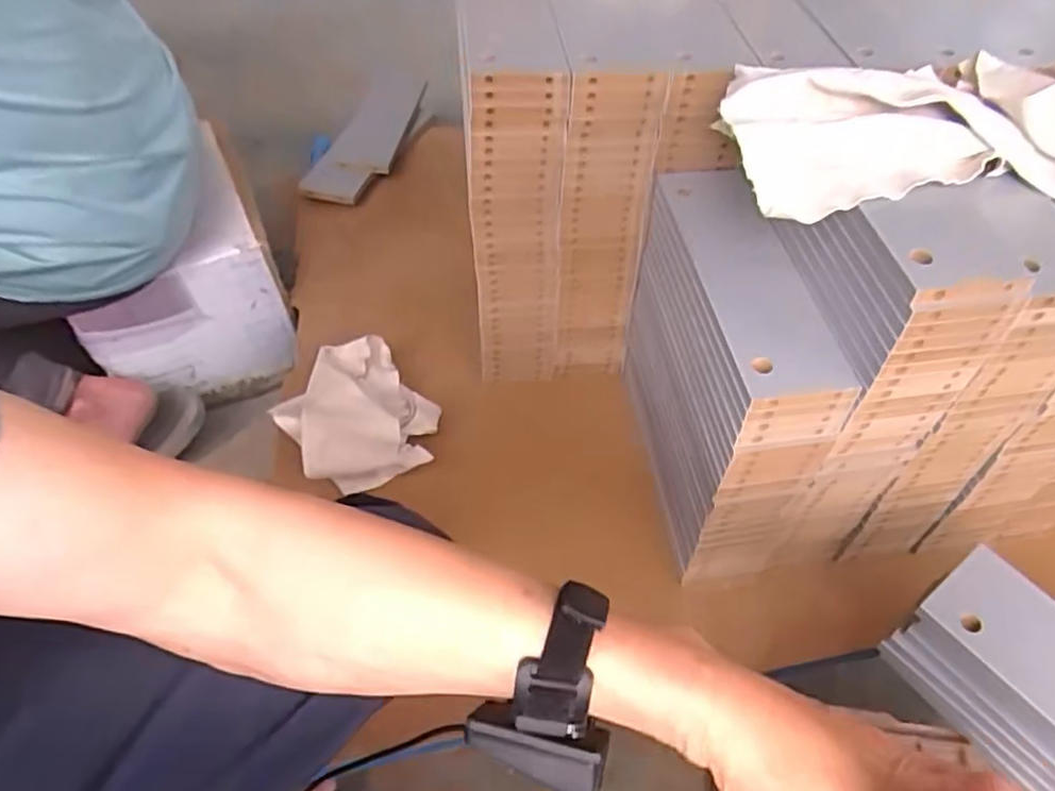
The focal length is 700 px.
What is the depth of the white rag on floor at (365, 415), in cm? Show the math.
Edge pixels: (319, 348), (396, 477)
Real size: about 16.1 cm
Size in the image = sqrt((396 - 319)^2 + (477 - 348)^2) = 150 px
Distance from the camera = focal length * real size / size in the image = 700 * 16.1 / 150 = 75.1 cm
